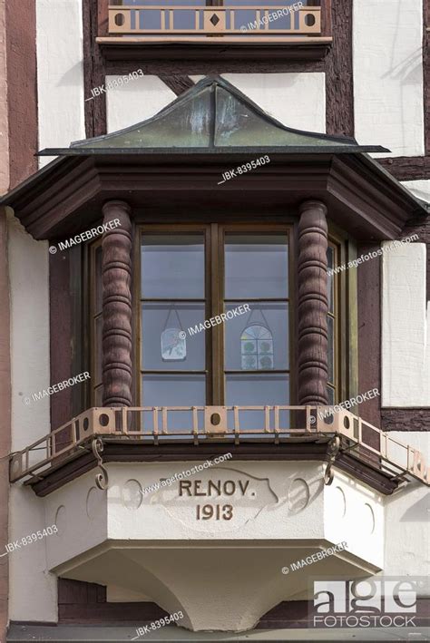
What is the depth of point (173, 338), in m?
16.062
